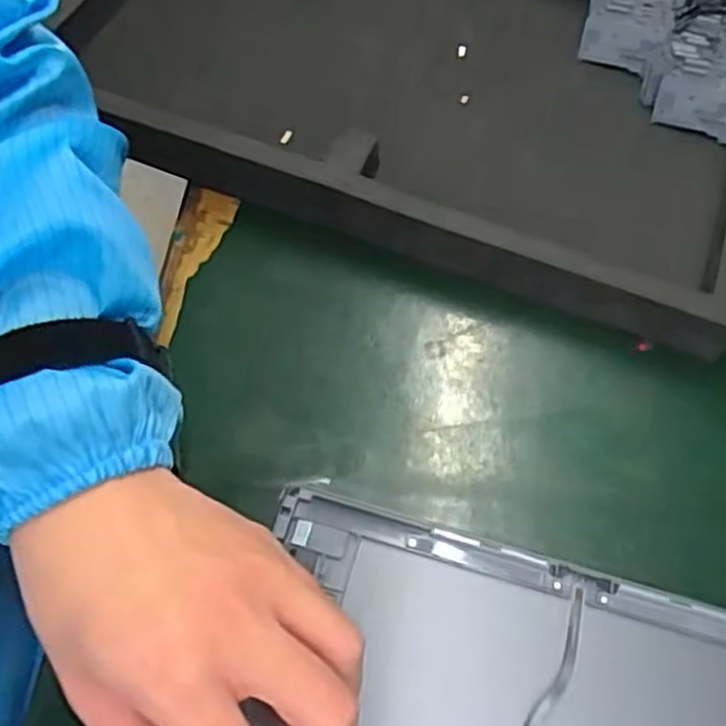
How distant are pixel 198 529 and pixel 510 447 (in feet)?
0.507

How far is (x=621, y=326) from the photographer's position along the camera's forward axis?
1.264 feet

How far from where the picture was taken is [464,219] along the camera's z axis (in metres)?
0.373

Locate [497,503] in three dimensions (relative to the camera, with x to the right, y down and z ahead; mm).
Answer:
(63, 63, 357)

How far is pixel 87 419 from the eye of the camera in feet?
0.889

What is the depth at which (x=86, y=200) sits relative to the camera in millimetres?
293

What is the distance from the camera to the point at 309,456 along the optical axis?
1.217 ft

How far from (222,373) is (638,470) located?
0.207 metres

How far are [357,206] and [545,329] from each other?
0.383ft

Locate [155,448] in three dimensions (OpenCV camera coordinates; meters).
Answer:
(-0.076, 0.030, 0.293)

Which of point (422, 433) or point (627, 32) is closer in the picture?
point (422, 433)

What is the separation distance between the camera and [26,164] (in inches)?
11.46

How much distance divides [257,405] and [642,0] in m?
0.334

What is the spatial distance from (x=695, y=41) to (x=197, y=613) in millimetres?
395

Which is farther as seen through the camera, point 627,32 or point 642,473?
point 627,32

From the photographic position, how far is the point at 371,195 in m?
0.383

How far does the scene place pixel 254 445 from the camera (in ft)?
1.220

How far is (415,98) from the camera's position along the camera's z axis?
446 mm

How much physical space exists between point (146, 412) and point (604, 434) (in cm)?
21.4

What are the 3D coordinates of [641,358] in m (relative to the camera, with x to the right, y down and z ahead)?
(0.144, -0.003, 0.385)
